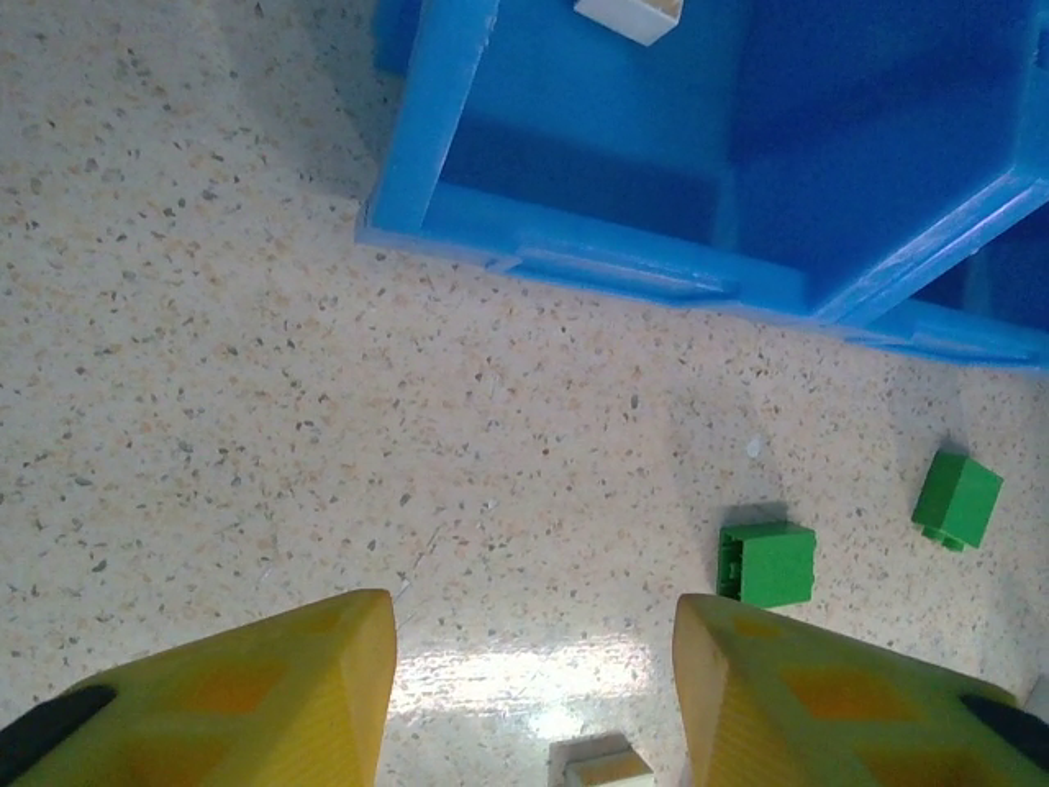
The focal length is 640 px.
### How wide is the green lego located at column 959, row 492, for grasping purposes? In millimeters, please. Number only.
35

